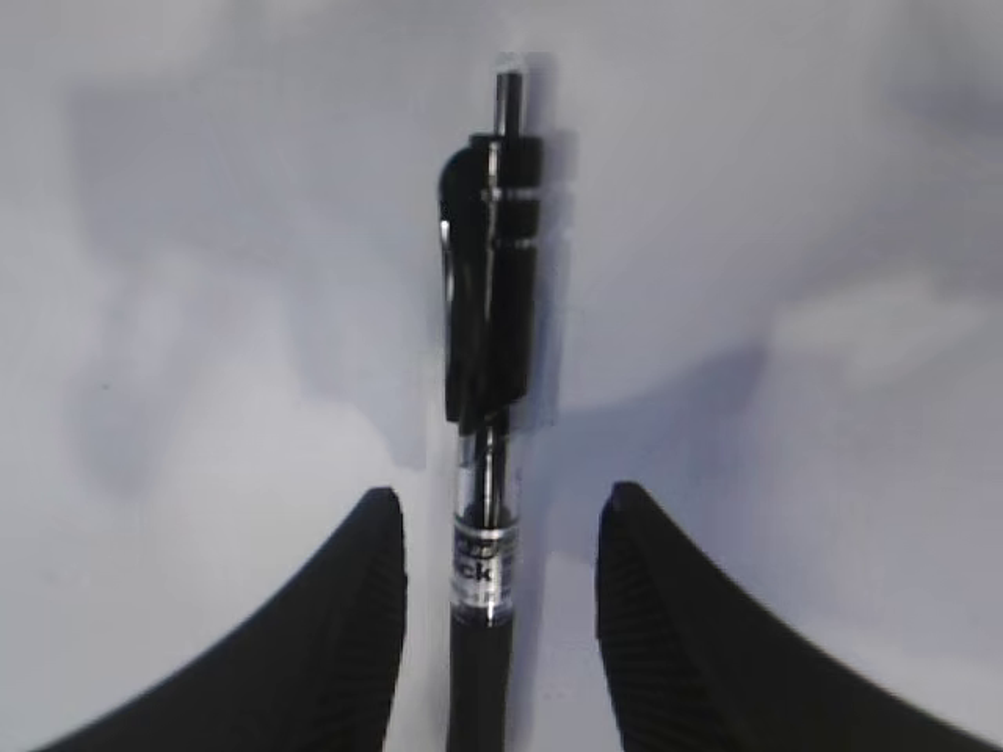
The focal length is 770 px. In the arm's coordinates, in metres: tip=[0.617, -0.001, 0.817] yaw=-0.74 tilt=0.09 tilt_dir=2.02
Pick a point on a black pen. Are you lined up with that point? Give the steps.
Black pen: pixel (494, 314)
Spot straight below the gripper: (502, 469)
Offset right in the image ≈ -0.001 m
Offset up in the image ≈ 0.028 m
Image right, in the arm's axes = (cos(yaw), sin(yaw)) = (cos(-0.74), sin(-0.74)) = (0.738, -0.674)
Image up, in the arm's axes = (-sin(yaw), cos(yaw)) = (0.674, 0.738)
Move = offset right × image right + offset up × image up = -0.001 × (0.738, -0.674) + 0.028 × (0.674, 0.738) = (0.018, 0.021) m
Goal = tip + move = (0.617, -0.001) + (0.018, 0.021) = (0.635, 0.020) m
Length of the move = √(0.018² + 0.021²) = 0.028 m
Lined up (within 0.02 m)? 0.028 ≥ 0.02, so no
